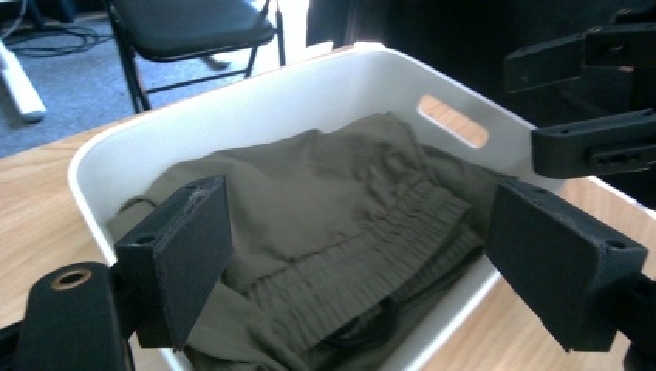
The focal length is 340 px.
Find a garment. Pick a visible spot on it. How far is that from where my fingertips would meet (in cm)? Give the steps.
Where the fingertips would meet: pixel (356, 208), depth ~ 11.4 cm
Garment: pixel (356, 231), depth ~ 24.9 cm
Forward = object depth - fingertip depth = 24.9 - 11.4 = 13.5 cm
Right of the fingertips ~ 1.1 cm
Down from the fingertips ~ 2.6 cm
Total distance = sqrt(forward**2 + right**2 + down**2) = sqrt(13.5**2 + 1.1**2 + 2.6**2) = 13.8 cm
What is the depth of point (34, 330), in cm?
5.0
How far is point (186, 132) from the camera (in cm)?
23.0
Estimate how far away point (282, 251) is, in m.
0.197
